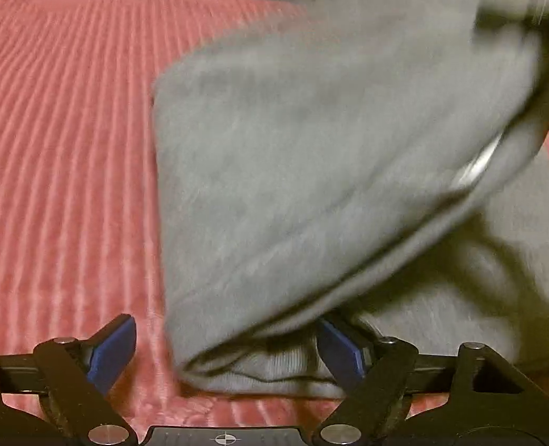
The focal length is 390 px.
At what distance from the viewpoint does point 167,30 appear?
1.311ft

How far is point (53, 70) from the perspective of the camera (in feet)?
1.02

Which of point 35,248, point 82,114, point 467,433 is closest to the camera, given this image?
point 467,433

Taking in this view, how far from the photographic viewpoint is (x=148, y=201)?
0.24 m

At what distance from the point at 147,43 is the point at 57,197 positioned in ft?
0.75

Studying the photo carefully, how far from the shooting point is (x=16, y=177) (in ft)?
0.74

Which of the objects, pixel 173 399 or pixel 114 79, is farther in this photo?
pixel 114 79

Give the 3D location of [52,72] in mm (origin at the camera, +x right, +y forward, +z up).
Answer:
(-201, 307, 142)

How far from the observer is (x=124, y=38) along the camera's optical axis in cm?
37.0

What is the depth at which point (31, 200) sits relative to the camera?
0.22 metres

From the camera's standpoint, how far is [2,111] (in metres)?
0.26

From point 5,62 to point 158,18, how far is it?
19.1 cm

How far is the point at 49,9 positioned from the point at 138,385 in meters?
0.48

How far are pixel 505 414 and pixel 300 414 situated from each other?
0.12 meters

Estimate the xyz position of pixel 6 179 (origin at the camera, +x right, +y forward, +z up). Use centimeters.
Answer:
(-17.8, 22.1, 3.0)

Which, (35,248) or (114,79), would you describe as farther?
(114,79)

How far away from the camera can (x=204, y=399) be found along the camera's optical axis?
0.17 m

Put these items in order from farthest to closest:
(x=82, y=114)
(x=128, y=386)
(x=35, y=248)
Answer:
1. (x=82, y=114)
2. (x=35, y=248)
3. (x=128, y=386)

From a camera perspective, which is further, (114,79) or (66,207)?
(114,79)

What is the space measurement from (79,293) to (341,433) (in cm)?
17.0

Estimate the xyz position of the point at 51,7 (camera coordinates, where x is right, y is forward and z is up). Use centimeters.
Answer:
(-28.2, 40.4, 28.7)

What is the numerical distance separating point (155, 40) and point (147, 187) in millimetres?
222

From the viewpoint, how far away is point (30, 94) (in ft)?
0.92
